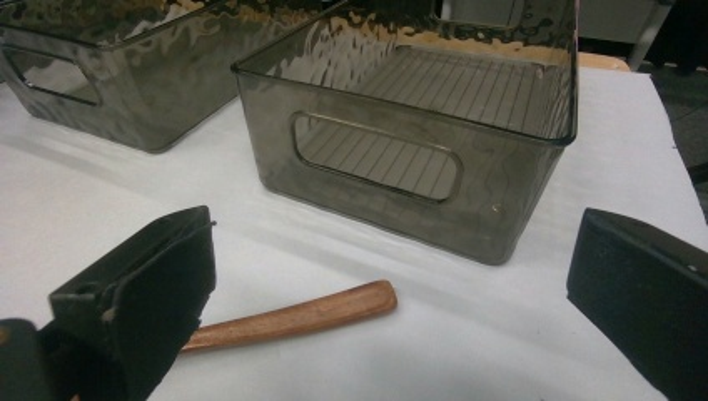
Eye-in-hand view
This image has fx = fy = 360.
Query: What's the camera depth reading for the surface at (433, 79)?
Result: The surface at (433, 79) lies at roughly 332 millimeters from the camera.
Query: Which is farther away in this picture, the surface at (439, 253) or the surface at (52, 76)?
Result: Seen from the camera, of the surface at (439, 253) and the surface at (52, 76) the further one is the surface at (52, 76).
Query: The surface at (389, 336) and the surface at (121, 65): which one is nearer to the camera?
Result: When the surface at (389, 336) and the surface at (121, 65) are compared by distance to the camera, the closer is the surface at (389, 336).
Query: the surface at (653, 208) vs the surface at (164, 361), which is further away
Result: Of the two, the surface at (653, 208) and the surface at (164, 361), the farther is the surface at (653, 208).
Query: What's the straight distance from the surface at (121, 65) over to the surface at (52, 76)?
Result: Straight-line distance, the surface at (121, 65) to the surface at (52, 76): 98 millimeters.
